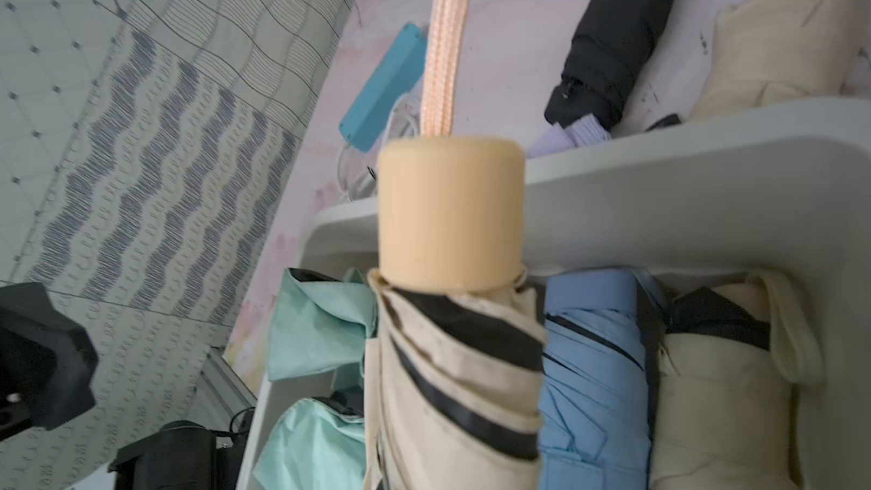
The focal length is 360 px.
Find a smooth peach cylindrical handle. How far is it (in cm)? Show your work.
Location: (450, 180)
Edges: (379, 214), (523, 216)
Size in pixels = √((523 - 379)² + (216 - 214)²) = 144 px
Real size ≈ 2.4 cm
Distance from the camera = focal length × real size / size in pixels = 360 × 2.4 / 144 = 6.0 cm
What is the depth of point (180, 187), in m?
0.574
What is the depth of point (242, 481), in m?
0.228
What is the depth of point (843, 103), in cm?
9.9
